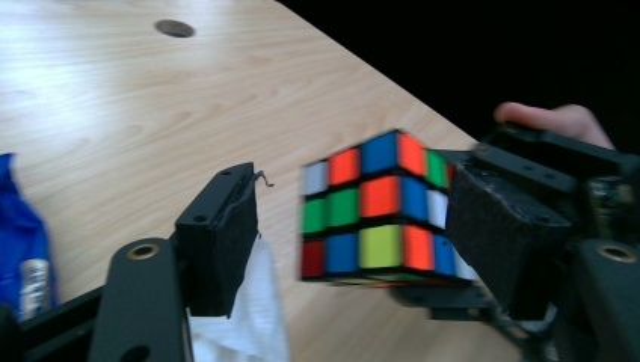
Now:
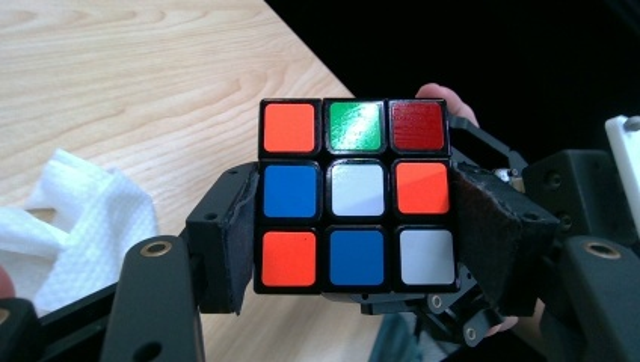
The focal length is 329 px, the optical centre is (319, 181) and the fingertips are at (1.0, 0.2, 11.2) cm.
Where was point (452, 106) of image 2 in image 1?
[532, 121]
